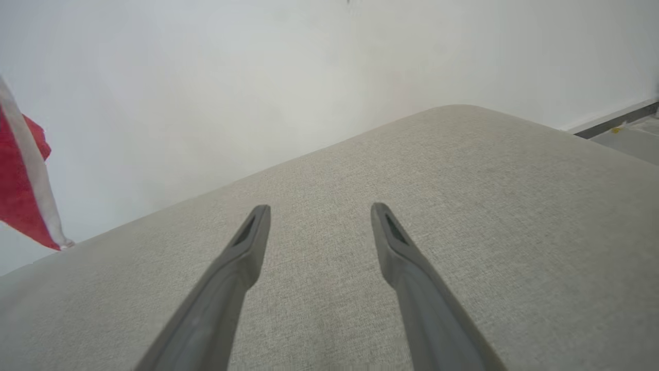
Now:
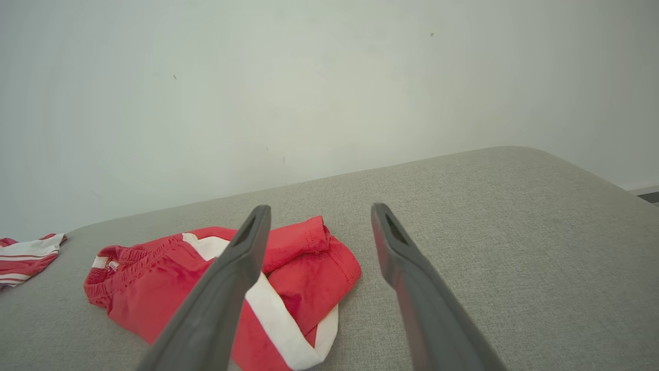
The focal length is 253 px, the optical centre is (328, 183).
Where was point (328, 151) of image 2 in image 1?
[265, 143]
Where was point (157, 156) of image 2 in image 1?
[69, 182]
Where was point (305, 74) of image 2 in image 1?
[220, 61]
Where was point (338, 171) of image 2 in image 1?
[280, 162]
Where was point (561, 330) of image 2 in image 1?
[507, 287]
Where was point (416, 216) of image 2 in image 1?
[350, 193]
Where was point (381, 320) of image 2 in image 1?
[312, 320]
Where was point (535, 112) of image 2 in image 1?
[463, 70]
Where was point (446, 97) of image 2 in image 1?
[375, 67]
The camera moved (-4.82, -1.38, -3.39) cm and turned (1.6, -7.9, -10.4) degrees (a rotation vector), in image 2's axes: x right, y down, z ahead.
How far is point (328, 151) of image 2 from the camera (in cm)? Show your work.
In image 1: (265, 143)
Lens distortion: small
Corrected for the turn = (265, 143) rotated by (-1.6, 7.9, 10.4) degrees = (308, 144)
Shift in x = 308 - 328 = -20 px
Pixels from centre = 308 - 328 = -20 px
Depth = (focal length × move right - pixels from centre × move ahead) / shift = (253 × (-4.82) - (-20) × (-3.39)) / (-20) = (-1219.46 - 67.8) / (-20) = -1287.26 / (-20) = 64.4 cm
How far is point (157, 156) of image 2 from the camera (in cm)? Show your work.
In image 1: (69, 182)
Lens distortion: too large to triangulate
Estimated depth ≈ 66.4 cm
